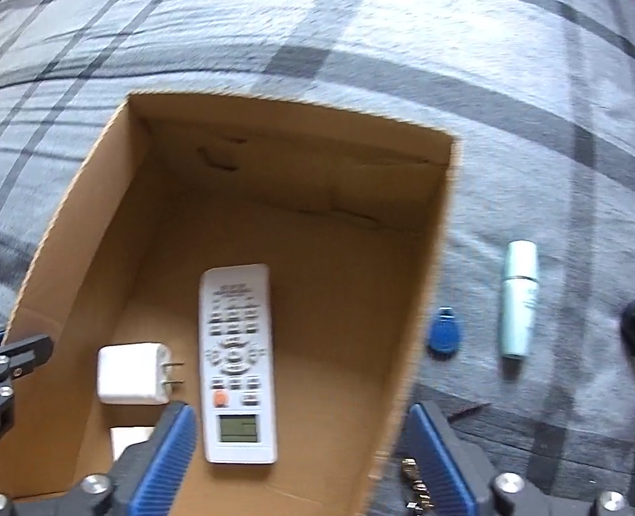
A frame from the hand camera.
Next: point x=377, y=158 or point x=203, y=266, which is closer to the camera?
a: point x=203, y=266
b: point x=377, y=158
b
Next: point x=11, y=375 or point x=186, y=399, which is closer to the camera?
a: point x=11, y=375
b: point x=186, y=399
a
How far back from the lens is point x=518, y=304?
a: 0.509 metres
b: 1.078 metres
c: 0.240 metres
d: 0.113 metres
c
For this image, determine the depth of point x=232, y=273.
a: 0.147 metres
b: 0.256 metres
b
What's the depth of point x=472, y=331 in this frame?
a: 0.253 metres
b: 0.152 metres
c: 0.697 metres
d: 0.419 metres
a
